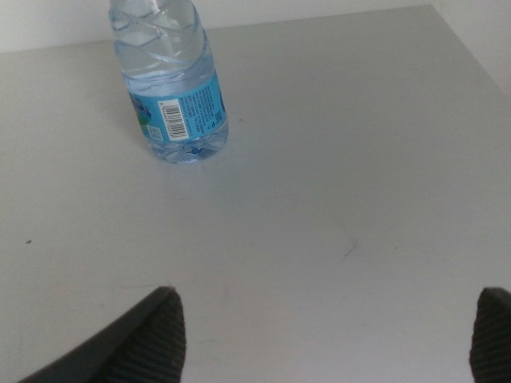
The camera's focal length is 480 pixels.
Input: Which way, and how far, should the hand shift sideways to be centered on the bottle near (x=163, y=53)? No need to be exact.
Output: Left: 10 centimeters.
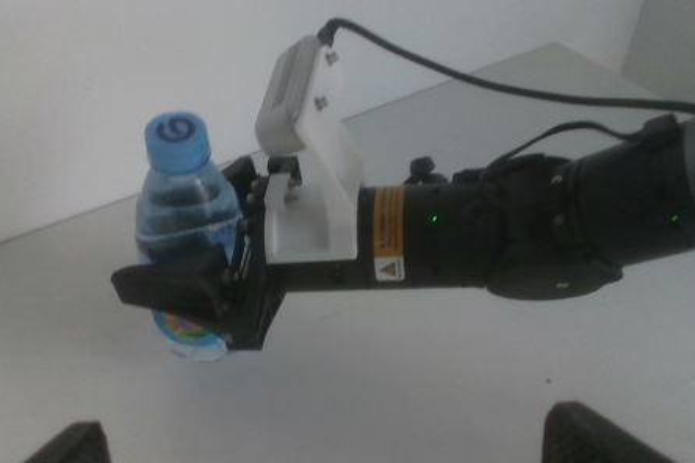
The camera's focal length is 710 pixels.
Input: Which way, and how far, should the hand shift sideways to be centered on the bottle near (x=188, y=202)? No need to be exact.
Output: Left: 7 centimeters.
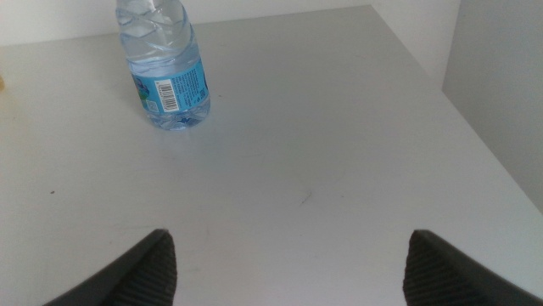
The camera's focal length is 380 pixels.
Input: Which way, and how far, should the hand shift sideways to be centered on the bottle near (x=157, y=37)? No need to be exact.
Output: Left: 10 centimeters.
